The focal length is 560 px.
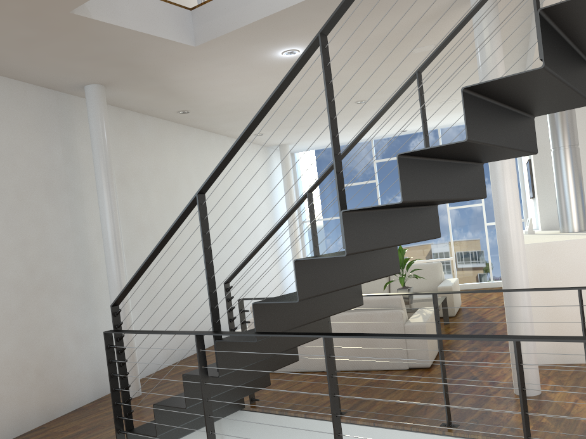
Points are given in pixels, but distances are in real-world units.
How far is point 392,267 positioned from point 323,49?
1236 mm

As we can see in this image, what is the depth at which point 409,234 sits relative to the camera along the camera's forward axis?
2.53m

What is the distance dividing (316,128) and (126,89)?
3107mm

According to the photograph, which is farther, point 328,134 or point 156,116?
point 328,134

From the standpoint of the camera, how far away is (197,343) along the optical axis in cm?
249

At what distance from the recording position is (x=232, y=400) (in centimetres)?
323

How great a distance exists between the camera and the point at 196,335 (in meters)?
2.49

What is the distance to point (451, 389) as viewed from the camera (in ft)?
11.6

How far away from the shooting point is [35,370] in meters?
3.80

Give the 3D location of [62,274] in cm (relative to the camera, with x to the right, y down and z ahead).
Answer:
(-171, 41, 415)

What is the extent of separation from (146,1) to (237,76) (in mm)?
1177

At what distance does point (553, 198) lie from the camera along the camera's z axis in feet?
18.4

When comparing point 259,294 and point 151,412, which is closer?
point 151,412

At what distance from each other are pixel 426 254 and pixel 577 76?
657 centimetres

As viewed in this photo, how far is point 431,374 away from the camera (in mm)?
3930

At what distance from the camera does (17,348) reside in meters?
3.68

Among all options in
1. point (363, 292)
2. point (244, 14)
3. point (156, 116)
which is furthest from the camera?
point (363, 292)

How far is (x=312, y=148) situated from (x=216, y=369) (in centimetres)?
651

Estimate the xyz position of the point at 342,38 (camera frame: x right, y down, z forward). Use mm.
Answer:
(343, -1250, 3937)

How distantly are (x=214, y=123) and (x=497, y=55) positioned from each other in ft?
11.7

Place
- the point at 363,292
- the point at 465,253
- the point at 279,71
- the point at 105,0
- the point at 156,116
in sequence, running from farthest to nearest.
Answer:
the point at 465,253 > the point at 363,292 > the point at 156,116 > the point at 279,71 > the point at 105,0

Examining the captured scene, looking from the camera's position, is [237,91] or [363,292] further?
[363,292]

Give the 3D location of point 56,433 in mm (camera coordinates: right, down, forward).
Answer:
(-1520, 1378, 3556)
